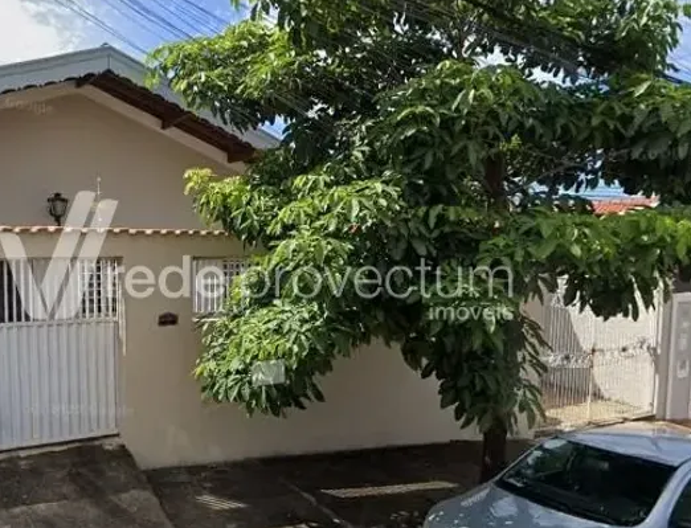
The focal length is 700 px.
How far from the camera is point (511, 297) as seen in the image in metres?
5.31

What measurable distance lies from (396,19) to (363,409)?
4842 millimetres

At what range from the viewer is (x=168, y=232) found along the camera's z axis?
7383 mm

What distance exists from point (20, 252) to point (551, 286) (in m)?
4.91

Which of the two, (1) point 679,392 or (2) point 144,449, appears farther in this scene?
(1) point 679,392

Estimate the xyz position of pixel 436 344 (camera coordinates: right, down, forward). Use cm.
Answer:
(72, 66, 584)

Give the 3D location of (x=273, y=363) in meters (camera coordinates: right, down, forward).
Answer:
(-0.56, 0.77, 5.42)

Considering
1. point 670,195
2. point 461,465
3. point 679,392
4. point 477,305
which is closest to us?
point 477,305

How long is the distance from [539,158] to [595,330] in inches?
230

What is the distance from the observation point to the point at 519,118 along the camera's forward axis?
18.5ft

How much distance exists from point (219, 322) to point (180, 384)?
1.42 meters

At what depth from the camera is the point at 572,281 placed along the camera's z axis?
19.0ft

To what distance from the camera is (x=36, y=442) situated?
22.6 feet

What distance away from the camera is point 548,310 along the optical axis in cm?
1103

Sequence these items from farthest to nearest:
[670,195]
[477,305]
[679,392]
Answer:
[679,392]
[670,195]
[477,305]

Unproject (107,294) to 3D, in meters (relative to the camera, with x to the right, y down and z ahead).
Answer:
(-2.52, 0.32, 7.21)

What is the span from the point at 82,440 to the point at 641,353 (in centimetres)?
929

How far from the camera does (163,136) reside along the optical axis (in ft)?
35.2

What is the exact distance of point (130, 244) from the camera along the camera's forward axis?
7173 millimetres

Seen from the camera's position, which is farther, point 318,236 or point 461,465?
point 461,465

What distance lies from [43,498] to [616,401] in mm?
9580

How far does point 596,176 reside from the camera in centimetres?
689

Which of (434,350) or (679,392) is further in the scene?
(679,392)
